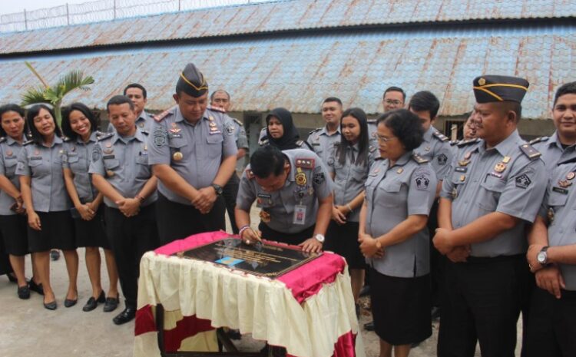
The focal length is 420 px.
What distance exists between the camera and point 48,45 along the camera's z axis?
13398 mm

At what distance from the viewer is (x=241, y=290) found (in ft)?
6.72

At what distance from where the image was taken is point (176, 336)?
9.02 ft

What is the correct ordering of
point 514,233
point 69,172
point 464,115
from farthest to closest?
point 464,115
point 69,172
point 514,233

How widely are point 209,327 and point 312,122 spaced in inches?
237

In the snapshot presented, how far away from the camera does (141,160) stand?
11.2 feet

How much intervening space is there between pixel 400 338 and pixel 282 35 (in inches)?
355

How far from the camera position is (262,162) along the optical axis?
2307 mm

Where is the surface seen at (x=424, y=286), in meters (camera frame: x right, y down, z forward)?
(0.80, 0.63, 2.48)

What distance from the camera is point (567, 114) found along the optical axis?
6.73 feet

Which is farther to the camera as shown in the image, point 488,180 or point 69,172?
point 69,172

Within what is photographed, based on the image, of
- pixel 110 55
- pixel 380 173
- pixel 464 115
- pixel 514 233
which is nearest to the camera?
pixel 514 233

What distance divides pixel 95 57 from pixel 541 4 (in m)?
11.1

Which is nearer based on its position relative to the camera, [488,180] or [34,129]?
[488,180]

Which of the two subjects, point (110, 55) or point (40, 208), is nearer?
point (40, 208)

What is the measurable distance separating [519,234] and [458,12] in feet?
26.3

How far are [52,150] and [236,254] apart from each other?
236cm

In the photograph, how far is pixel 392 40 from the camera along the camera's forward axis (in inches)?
352

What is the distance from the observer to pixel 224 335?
276 cm

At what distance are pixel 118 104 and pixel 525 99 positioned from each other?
604 centimetres

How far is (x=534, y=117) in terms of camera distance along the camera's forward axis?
6.32 m

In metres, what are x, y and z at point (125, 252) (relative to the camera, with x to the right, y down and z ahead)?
(-1.34, 0.61, 3.49)

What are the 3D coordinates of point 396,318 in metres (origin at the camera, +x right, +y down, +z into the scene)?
(0.62, 0.80, 2.43)
